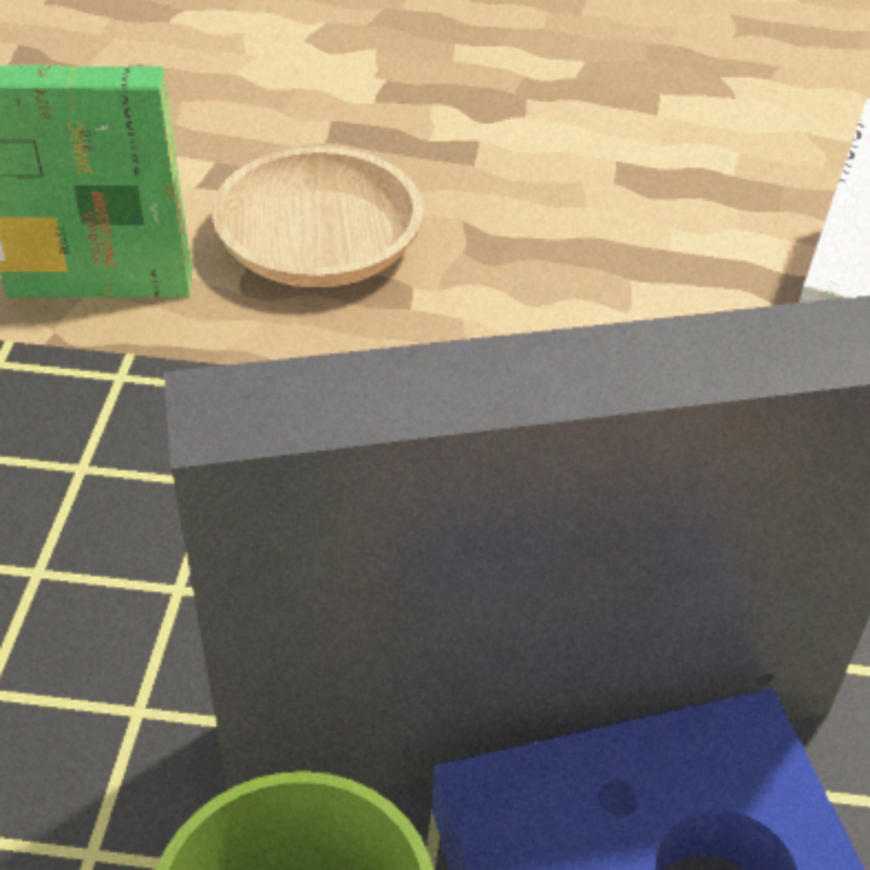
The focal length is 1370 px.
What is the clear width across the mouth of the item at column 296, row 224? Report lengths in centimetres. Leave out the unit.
8
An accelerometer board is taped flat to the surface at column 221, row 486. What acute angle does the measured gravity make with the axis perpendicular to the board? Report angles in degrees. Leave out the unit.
90
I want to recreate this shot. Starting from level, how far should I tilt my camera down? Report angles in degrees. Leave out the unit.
46
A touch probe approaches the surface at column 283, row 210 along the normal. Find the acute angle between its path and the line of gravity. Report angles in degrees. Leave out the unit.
1
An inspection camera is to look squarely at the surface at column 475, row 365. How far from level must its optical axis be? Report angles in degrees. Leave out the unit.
90
